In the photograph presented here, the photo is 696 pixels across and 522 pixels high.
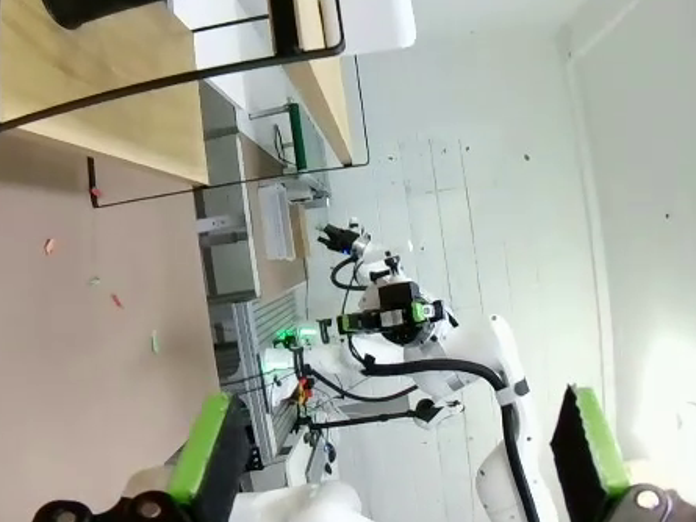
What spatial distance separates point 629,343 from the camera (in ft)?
10.10

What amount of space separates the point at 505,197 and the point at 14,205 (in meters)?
3.27

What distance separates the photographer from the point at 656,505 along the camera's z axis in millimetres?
88

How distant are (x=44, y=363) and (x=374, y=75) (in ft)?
10.78

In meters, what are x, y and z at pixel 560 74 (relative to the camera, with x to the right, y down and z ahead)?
(1.373, -1.189, 3.337)

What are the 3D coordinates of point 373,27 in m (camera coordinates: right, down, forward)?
(0.019, -0.174, 0.398)

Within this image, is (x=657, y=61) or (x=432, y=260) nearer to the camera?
(x=657, y=61)

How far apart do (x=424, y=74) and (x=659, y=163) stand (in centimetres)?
161.6

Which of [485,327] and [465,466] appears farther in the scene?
[465,466]

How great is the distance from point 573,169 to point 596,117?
0.41 metres

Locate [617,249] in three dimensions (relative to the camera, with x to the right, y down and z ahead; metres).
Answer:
(1.594, -0.062, 3.109)

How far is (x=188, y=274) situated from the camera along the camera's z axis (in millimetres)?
1009

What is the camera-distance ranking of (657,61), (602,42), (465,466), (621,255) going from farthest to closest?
(465,466) → (621,255) → (602,42) → (657,61)

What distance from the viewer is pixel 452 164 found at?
3513mm

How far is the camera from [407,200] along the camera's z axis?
3.58m

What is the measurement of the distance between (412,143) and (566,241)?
1.17 m

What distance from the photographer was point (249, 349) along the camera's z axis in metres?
2.02

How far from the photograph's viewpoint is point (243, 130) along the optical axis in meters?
2.00

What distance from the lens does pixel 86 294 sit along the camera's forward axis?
0.64 meters

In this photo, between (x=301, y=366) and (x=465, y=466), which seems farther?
(x=465, y=466)

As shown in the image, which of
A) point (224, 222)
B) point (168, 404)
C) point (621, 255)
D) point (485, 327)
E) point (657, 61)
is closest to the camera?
point (168, 404)

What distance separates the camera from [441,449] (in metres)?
3.55

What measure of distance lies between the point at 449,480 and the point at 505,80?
263.3 centimetres
